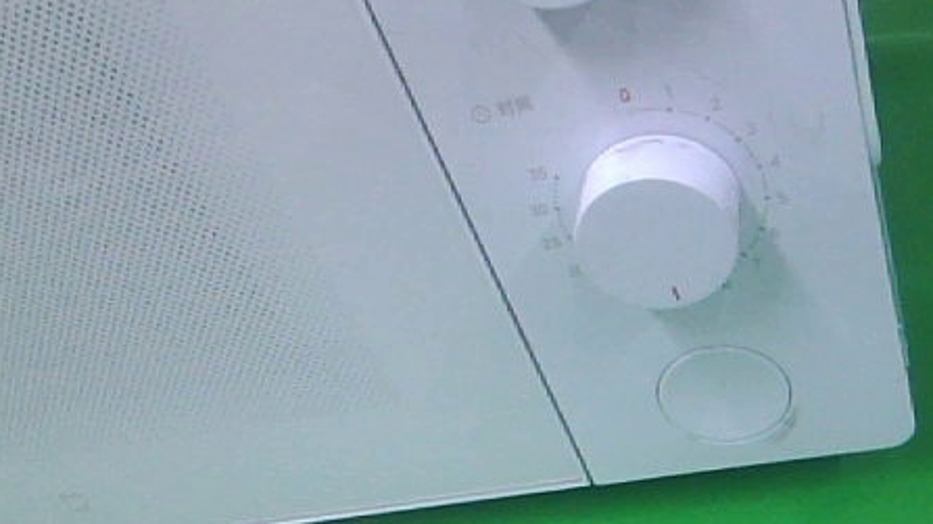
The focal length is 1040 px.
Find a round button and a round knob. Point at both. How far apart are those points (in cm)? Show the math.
Round button: at (725, 393), depth ≈ 27.7 cm
Round knob: at (660, 201), depth ≈ 22.1 cm
Offset across the image ≈ 4.8 cm
Depth offset = 27.7 - 22.1 = 5.6 cm
Straight-line distance = √(offset across the image² + depth offset²) = √(4.8² + 5.6²) = 7.4 cm
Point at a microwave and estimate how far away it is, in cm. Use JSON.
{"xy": [345, 205], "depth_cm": 25.1}
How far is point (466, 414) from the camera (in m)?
0.294
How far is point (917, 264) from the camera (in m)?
0.353
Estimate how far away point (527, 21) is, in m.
0.215
